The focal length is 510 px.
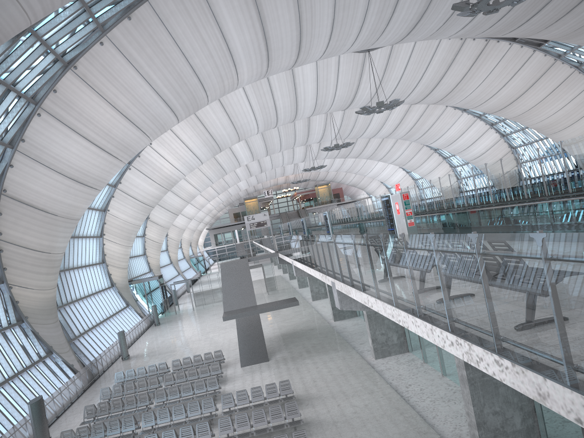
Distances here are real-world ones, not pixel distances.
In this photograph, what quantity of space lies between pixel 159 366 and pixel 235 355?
171 inches

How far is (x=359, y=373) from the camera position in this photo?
67.2ft

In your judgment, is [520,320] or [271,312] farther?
[271,312]

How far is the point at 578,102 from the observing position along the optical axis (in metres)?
47.4

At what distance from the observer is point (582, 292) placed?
305cm

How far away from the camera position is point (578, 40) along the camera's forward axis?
35.2 meters

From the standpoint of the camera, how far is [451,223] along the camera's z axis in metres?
16.3

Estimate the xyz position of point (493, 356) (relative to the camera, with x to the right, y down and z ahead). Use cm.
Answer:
(177, 121, 445)

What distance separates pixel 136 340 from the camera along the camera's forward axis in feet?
130

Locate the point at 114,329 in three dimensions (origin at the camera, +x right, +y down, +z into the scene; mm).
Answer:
(-13551, 8488, 38702)

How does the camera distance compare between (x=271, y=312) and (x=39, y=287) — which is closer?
(x=39, y=287)

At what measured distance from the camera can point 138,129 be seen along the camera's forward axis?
27.5 metres

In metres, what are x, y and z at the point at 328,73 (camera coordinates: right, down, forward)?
(3.11, -12.32, 42.75)

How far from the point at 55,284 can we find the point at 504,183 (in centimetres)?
2463

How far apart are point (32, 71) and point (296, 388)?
16.8m

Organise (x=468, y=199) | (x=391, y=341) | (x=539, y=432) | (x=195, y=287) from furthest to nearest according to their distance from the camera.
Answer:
(x=195, y=287), (x=391, y=341), (x=468, y=199), (x=539, y=432)

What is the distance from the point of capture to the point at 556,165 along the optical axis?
12878 millimetres

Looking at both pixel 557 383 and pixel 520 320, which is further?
pixel 520 320

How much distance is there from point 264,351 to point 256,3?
17298 mm

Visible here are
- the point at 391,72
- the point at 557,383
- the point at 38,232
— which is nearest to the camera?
the point at 557,383

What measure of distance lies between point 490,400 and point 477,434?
3.01ft

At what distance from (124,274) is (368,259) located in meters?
41.9

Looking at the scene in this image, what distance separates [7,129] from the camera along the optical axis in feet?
72.5
